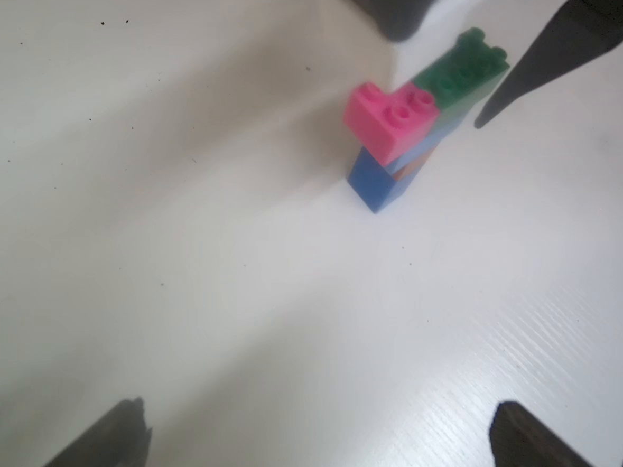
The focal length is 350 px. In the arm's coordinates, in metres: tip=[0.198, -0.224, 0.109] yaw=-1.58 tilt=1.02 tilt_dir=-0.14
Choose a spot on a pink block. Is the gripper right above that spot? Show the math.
Pink block: pixel (390, 140)
Going straight down, the gripper lands at: (282, 430)
Gap right in the image ~ 0.035 m
Gap up in the image ~ 0.105 m
Image right, in the arm's axes = (cos(yaw), sin(yaw)) = (cos(-1.58), sin(-1.58)) = (-0.009, -1.000)
Image up, in the arm's axes = (-sin(yaw), cos(yaw)) = (1.000, -0.009)
Move = gap right * image right + gap up * image up = 0.035 * (-0.009, -1.000) + 0.105 * (1.000, -0.009) = (0.105, -0.036) m
New position = tip + move = (0.198, -0.224) + (0.105, -0.036) = (0.303, -0.260) m
Length of the move = sqrt(0.105**2 + (-0.036)**2) = 0.111 m
Lined up (within 0.02 m)? 0.111 >= 0.02, so no
